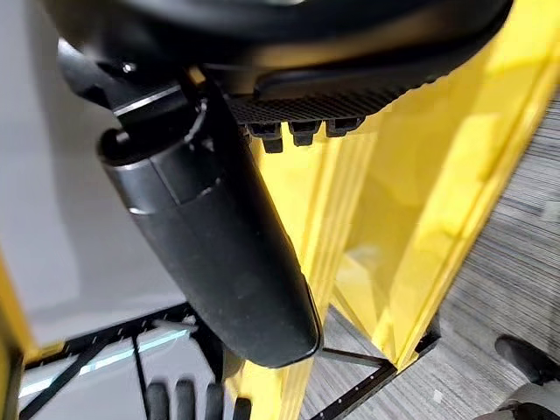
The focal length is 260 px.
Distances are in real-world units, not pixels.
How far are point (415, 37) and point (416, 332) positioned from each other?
734mm

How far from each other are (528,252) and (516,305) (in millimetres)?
131

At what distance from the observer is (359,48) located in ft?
0.17

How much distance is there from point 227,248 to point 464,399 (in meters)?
1.00

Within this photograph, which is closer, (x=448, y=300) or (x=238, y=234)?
(x=238, y=234)

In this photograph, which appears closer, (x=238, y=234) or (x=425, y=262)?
(x=238, y=234)

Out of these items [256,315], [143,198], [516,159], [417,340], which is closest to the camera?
[143,198]

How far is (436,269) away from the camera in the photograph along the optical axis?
0.59 m

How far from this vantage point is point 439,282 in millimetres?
586

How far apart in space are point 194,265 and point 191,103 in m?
0.04

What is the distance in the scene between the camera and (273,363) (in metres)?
0.09

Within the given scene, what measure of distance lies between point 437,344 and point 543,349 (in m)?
0.26

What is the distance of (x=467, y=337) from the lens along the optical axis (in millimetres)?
719

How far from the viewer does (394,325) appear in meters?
0.69

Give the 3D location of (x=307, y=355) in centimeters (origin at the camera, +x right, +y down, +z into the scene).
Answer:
(1.0, 4.6, 8.9)

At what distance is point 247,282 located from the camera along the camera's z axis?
0.224ft

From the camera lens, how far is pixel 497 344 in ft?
2.22

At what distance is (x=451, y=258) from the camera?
1.847 ft

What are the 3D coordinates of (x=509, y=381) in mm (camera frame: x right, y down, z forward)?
(574, 401, 642)

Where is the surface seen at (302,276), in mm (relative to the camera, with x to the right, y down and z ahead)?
(8, 19, 84)

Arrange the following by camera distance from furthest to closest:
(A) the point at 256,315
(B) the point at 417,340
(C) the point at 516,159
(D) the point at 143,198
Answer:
(B) the point at 417,340 > (C) the point at 516,159 > (A) the point at 256,315 > (D) the point at 143,198

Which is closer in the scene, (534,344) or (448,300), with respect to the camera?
(534,344)
